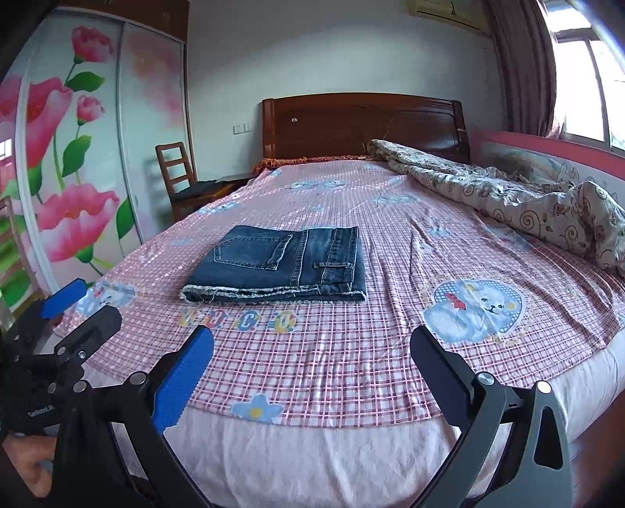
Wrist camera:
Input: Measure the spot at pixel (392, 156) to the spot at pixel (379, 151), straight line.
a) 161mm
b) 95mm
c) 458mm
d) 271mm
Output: a
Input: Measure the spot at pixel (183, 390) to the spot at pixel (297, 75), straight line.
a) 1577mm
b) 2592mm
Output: b
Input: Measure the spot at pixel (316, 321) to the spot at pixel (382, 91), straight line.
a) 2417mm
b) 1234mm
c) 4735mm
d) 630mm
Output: a
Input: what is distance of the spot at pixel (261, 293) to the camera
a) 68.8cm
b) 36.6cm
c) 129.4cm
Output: b
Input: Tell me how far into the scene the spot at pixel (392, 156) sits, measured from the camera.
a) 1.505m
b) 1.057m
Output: a
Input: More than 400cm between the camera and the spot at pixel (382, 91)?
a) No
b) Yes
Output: a
